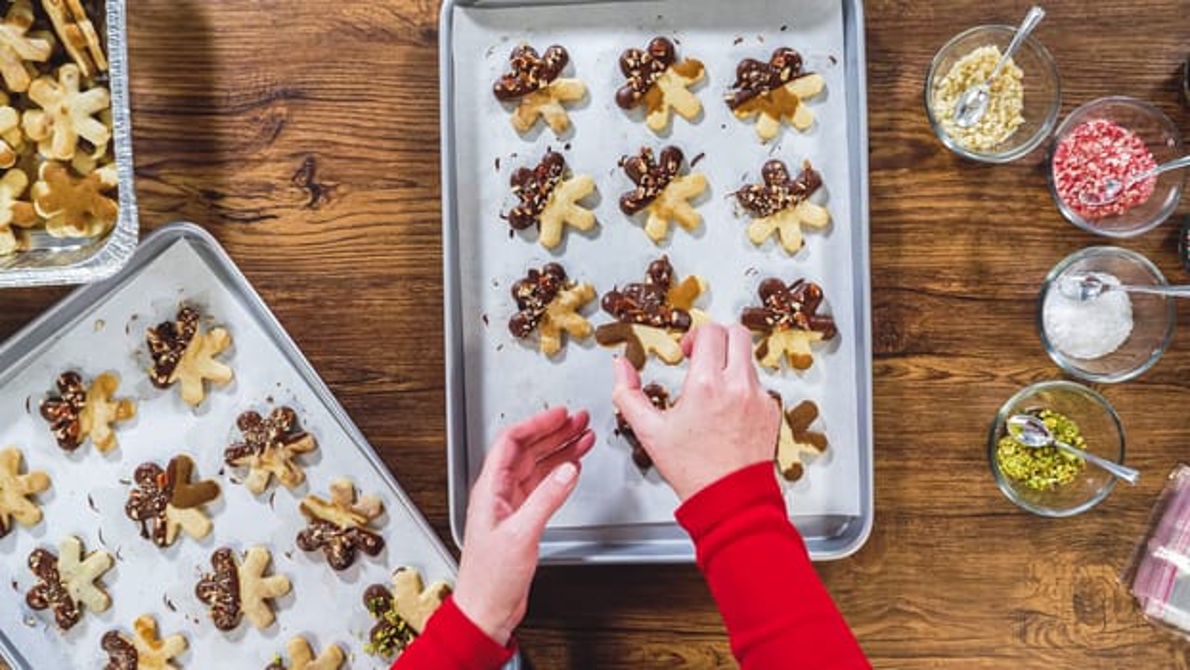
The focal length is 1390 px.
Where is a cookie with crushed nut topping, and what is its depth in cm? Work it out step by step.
Position in the image: (653, 314)
Edges: (603, 345), (697, 276)
Span in the image = sqrt((697 - 603)^2 + (345 - 276)^2) = 117 px
Actual span: about 8.5 cm
Distance from the camera = focal length * actual span / span in the image = 1390 * 8.5 / 117 = 101.0 cm
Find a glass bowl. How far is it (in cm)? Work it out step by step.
Position in the image: (1032, 85)
Edges: (928, 73), (1058, 110)
Span in the image = sqrt((1058 - 928)^2 + (110 - 73)^2) = 135 px
Actual span: about 9.9 cm
Distance from the camera = focal length * actual span / span in the image = 1390 * 9.9 / 135 = 101.9 cm
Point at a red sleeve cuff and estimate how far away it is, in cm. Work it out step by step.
Position in the image: (729, 498)
Edges: (678, 521), (775, 475)
Span in the image = sqrt((775 - 678)^2 + (521 - 475)^2) = 107 px
Actual span: about 6.9 cm
Distance from the camera = focal length * actual span / span in the image = 1390 * 6.9 / 107 = 89.6 cm
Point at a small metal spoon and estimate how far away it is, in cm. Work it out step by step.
Position in the image: (1043, 437)
Edges: (1009, 422), (1137, 477)
Span in the image = sqrt((1137 - 1009)^2 + (477 - 422)^2) = 139 px
Actual span: about 10.1 cm
Distance from the camera = focal length * actual span / span in the image = 1390 * 10.1 / 139 = 101.0 cm
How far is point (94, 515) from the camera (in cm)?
104.6
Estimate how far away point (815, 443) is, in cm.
100.6
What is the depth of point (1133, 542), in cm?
102.7
